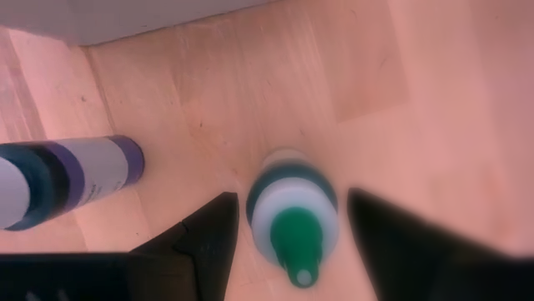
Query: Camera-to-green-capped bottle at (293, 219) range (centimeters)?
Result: 7.1
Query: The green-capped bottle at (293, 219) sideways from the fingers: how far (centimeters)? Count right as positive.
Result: -0.4
